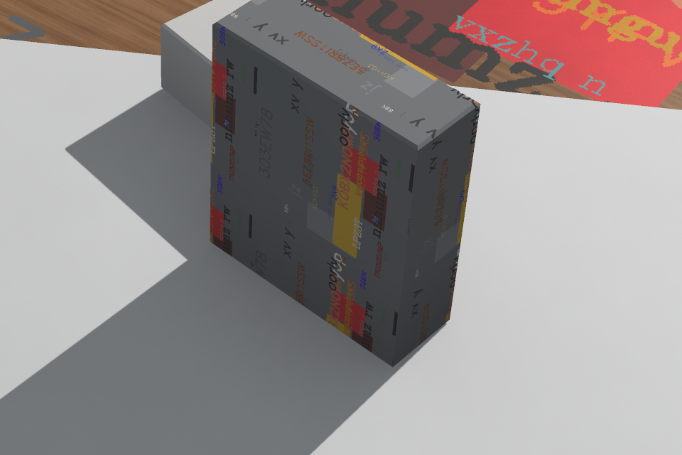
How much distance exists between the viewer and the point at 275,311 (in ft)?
1.800

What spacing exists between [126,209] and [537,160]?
0.131 metres

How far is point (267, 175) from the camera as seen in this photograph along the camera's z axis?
0.528 metres

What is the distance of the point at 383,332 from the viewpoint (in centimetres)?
52.9

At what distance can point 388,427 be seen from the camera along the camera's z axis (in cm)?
52.0

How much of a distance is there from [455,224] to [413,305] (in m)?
0.026

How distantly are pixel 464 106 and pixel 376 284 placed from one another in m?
0.060

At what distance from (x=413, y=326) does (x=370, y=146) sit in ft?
0.214

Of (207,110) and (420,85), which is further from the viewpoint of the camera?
(207,110)

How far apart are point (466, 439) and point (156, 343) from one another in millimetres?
92

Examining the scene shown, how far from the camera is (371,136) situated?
48.7 cm

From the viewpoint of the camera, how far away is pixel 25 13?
0.643 metres

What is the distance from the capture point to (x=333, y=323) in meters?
0.543

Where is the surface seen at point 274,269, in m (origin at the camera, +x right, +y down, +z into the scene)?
(-0.019, 0.012, 0.550)

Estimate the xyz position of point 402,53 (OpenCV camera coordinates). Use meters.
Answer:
(0.021, -0.059, 0.640)

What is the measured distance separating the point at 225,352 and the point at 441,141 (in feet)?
0.316

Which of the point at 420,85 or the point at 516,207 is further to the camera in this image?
the point at 516,207

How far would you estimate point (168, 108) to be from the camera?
24.00 inches

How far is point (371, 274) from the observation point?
518mm

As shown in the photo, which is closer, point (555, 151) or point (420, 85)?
point (420, 85)

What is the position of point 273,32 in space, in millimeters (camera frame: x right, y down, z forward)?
(-18, -52, 507)
